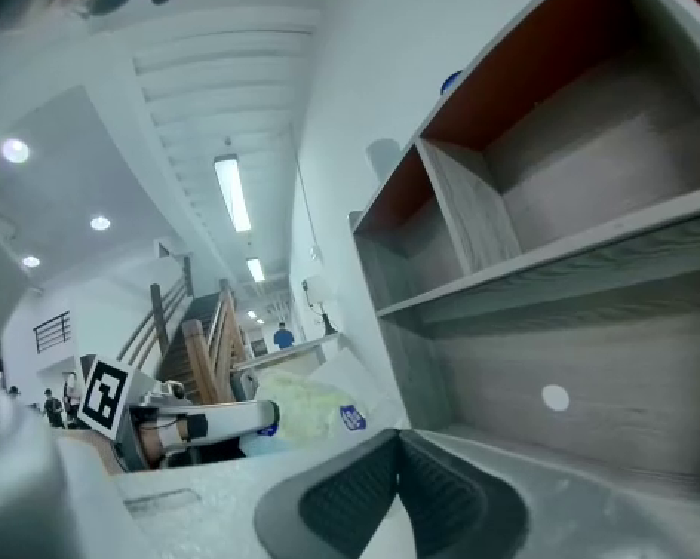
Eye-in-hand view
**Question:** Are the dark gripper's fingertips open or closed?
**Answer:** Closed, tips touching

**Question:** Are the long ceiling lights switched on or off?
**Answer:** The long ceiling lights are switched on.

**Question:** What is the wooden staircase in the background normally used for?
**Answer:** Walking between floors

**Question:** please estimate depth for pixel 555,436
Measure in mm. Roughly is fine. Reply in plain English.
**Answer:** In camera coordinates, pixel 555,436 has a depth of 217 millimetres.

